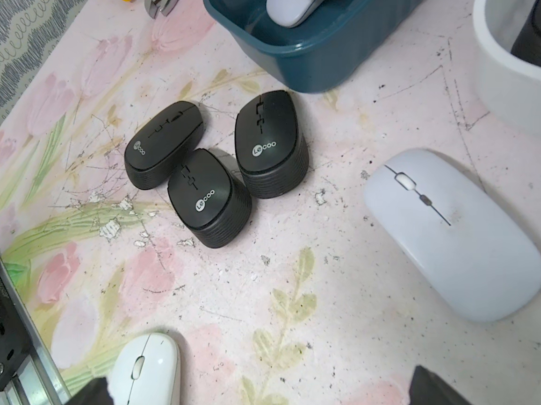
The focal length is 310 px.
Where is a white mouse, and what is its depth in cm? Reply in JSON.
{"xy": [476, 257], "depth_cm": 17.7}
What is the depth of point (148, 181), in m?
0.309
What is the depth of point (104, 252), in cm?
33.0
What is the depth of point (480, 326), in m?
0.186
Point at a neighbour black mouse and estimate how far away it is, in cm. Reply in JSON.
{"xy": [270, 144], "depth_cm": 24.9}
